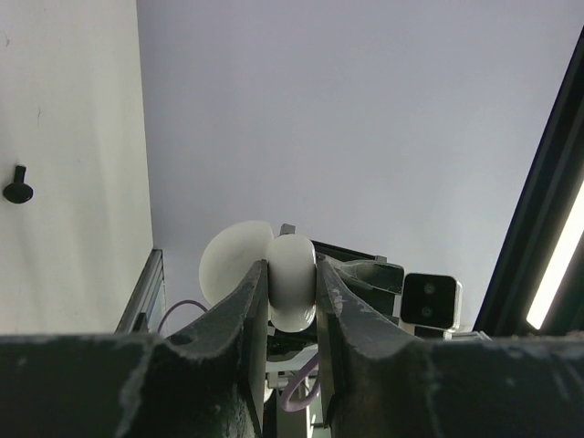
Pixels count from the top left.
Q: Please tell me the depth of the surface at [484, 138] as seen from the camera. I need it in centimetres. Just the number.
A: 83.7
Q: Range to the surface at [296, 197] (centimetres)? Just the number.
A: 82.0
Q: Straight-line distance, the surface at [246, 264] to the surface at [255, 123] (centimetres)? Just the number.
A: 62.2
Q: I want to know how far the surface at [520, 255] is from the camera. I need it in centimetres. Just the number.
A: 219.7
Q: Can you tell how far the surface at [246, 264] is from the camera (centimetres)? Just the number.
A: 16.1
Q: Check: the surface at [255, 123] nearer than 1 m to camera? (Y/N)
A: Y
